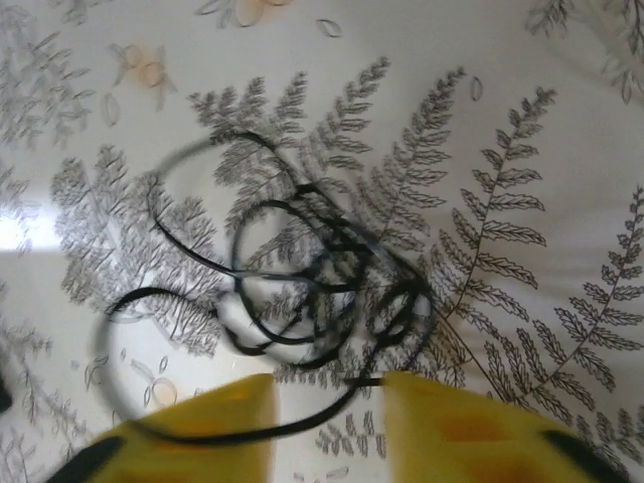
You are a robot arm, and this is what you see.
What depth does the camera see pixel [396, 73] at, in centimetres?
Somewhere near 9.4 cm.

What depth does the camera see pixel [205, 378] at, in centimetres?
Somewhere near 11.6 cm.

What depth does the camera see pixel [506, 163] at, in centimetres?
Somewhere near 8.9 cm.

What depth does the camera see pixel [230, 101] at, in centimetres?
Somewhere near 10.6 cm.

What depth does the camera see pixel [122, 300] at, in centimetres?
Somewhere near 12.2 cm.

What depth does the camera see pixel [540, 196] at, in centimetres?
Somewhere near 8.8 cm.

